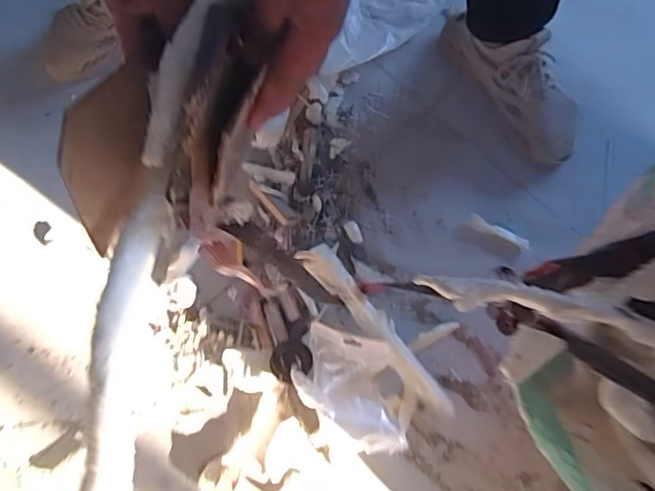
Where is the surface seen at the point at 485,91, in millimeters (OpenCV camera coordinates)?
(245, -240, 864)

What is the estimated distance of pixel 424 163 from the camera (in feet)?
2.763

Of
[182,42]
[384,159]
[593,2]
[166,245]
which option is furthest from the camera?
[593,2]

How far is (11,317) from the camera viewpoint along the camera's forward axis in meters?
0.748

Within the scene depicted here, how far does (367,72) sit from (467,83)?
0.518 feet

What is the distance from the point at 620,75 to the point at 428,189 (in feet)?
3.965

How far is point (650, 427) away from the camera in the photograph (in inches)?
13.59

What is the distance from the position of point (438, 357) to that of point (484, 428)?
107 mm

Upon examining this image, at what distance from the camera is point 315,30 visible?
0.403 metres

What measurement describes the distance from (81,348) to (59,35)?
47.8cm

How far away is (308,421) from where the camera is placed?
28.10 inches

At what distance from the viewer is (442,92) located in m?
0.875

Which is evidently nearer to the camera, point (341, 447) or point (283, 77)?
point (283, 77)

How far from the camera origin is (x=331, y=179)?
81.8 centimetres

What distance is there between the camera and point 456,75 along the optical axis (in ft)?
2.884

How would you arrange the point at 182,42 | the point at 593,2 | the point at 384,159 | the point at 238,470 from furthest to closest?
the point at 593,2
the point at 384,159
the point at 238,470
the point at 182,42

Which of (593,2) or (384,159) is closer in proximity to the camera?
(384,159)

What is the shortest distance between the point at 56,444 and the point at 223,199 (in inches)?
18.27

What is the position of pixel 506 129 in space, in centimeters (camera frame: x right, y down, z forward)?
(27.4, -17.7, 85.3)

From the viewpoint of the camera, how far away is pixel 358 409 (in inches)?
27.28

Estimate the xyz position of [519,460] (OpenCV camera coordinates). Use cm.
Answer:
(25.0, 28.2, 72.9)

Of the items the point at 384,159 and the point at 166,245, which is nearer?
the point at 166,245

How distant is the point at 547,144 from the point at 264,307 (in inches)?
19.29
